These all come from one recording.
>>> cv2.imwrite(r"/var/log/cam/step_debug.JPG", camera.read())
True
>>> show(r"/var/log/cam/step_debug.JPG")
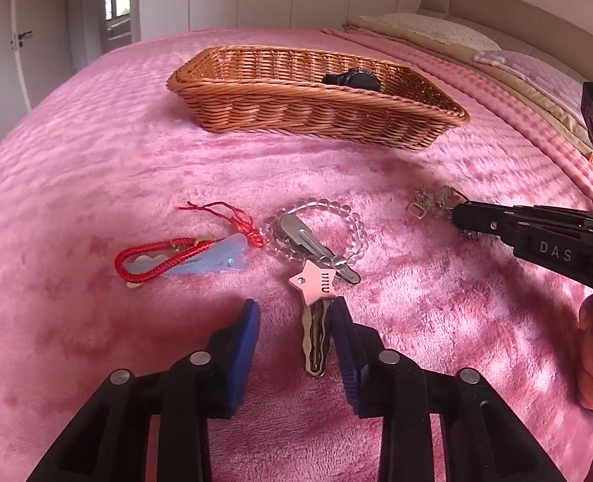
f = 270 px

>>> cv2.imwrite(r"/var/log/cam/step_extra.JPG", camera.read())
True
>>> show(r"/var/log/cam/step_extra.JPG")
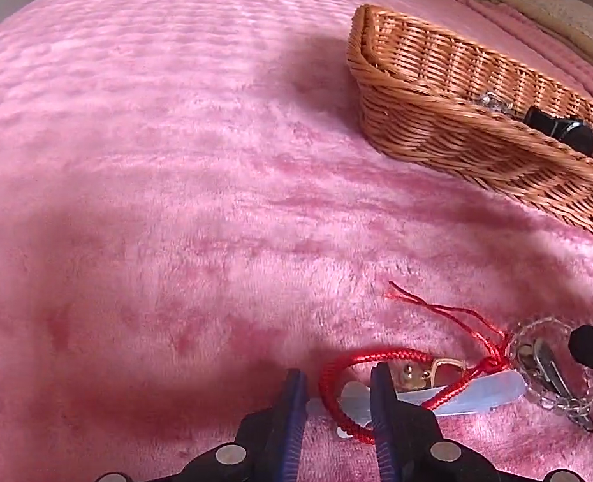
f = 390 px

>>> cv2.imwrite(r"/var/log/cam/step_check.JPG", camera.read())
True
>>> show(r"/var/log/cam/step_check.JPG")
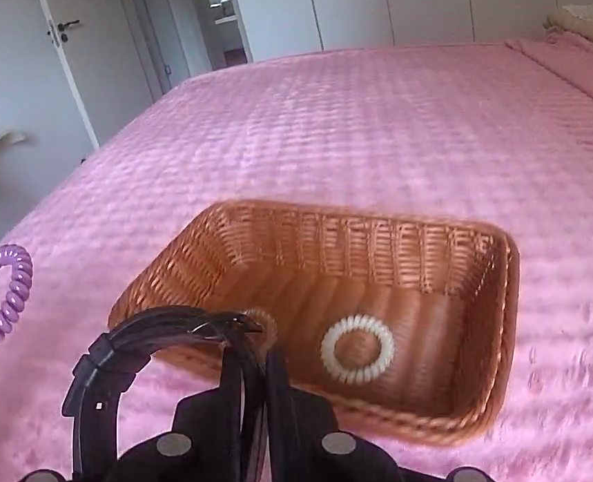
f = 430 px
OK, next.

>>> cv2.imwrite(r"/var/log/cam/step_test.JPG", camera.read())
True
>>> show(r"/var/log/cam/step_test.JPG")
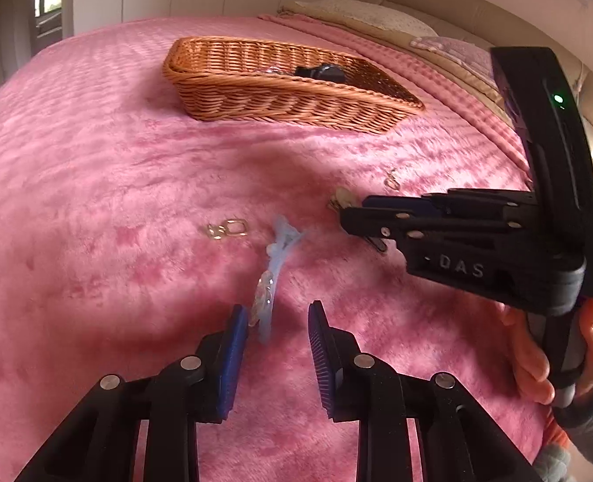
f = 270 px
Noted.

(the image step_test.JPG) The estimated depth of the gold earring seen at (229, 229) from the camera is 15.8 cm.
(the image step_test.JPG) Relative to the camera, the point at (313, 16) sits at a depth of 105.1 cm.
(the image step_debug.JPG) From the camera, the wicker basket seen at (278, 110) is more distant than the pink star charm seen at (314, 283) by 8.6 cm.
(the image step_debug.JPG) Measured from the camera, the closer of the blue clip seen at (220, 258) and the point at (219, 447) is the point at (219, 447).
